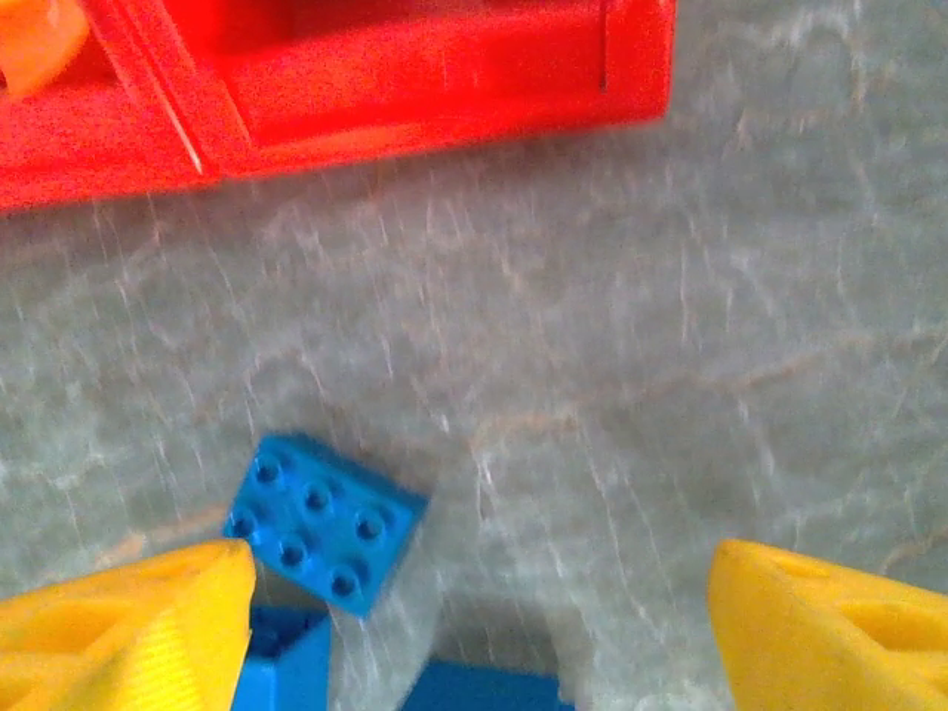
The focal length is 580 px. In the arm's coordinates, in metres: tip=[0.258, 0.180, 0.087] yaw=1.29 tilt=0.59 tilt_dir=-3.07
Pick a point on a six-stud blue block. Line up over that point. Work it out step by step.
Six-stud blue block: at (323, 522)
Spot straight below the gripper: (539, 499)
Gap right in the image ≈ -0.055 m
Gap up in the image ≈ -0.004 m
Image right, in the arm's axes = (cos(yaw), sin(yaw)) = (cos(1.29), sin(1.29)) = (0.277, 0.961)
Image up, in the arm's axes = (-sin(yaw), cos(yaw)) = (-0.961, 0.277)
Move = gap right × image right + gap up × image up = -0.055 × (0.277, 0.961) + (-0.004) × (-0.961, 0.277) = (-0.011, -0.054) m
Target = tip + move = (0.258, 0.180) + (-0.011, -0.054) = (0.247, 0.126) m
Distance to move = √((-0.011)² + (-0.054)²) = 0.055 m
Lined up before the move (within 0.02 m)? 0.055 ≥ 0.02, so no
